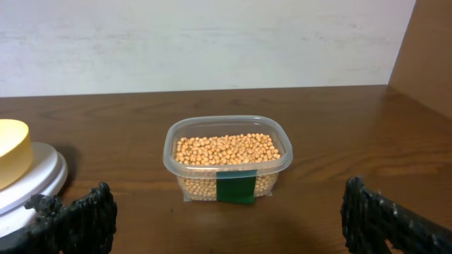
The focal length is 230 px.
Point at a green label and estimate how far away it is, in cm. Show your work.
Position in the image: (234, 188)
Endpoints: (217, 186), (254, 186)
Size in the image = 254 − 217 = 37 px
Actual size ≈ 4.6 cm
Distance = focal length × actual size / size in the image = 230 × 4.6 / 37 = 28.6 cm
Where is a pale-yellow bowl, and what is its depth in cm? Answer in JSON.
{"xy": [16, 152], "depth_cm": 26.5}
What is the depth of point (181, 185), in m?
0.281
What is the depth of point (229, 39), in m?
0.551
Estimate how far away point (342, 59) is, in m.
0.606
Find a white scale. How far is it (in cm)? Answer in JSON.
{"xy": [41, 180], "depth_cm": 28.1}
